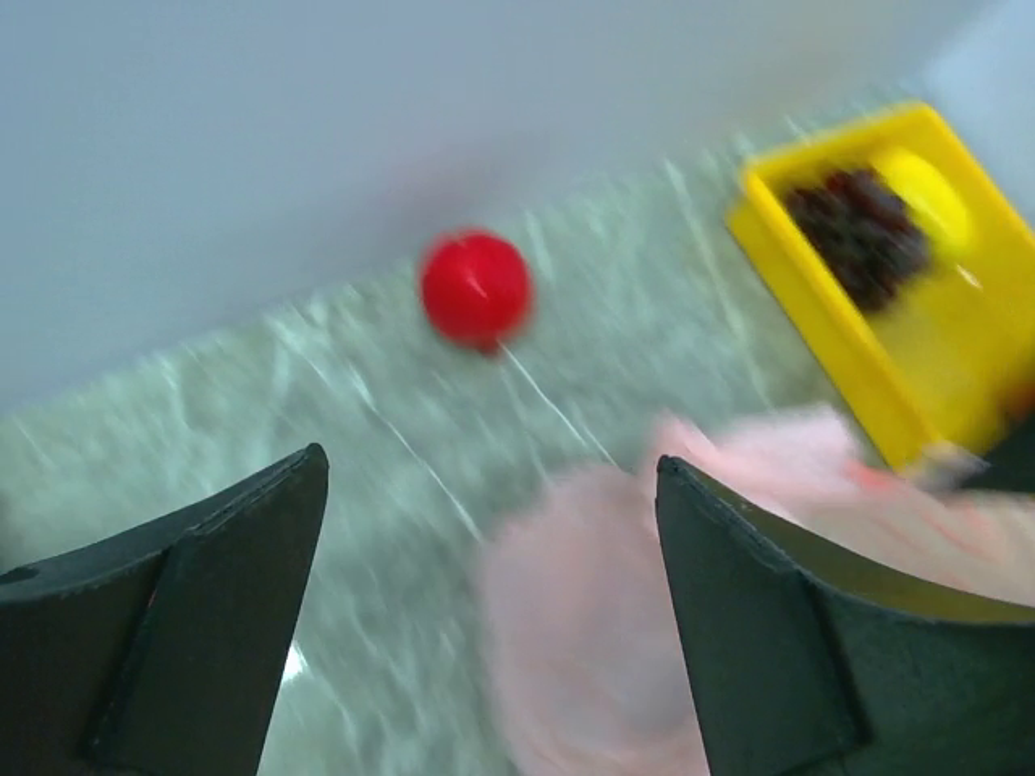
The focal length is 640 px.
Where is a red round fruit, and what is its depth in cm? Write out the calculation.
Position in the image: (476, 278)
Opposite edges: (477, 231), (477, 348)
Span in the image = 348 - 231 = 117 px
Real span: about 7.4 cm
Depth = focal length * real span / span in the image = 640 * 7.4 / 117 = 40.5 cm
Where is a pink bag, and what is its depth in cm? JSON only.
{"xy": [584, 655], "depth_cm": 39.7}
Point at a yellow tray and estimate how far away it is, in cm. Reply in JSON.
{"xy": [929, 371], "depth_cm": 54.8}
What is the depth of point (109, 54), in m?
0.224
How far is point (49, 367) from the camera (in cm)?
35.5
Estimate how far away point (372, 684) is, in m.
0.362
